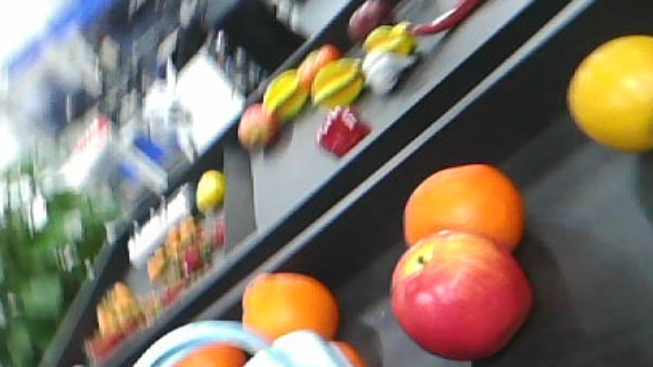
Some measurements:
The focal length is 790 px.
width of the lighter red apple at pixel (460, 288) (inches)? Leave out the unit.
3.8
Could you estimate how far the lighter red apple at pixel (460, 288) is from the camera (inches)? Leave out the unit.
21.9
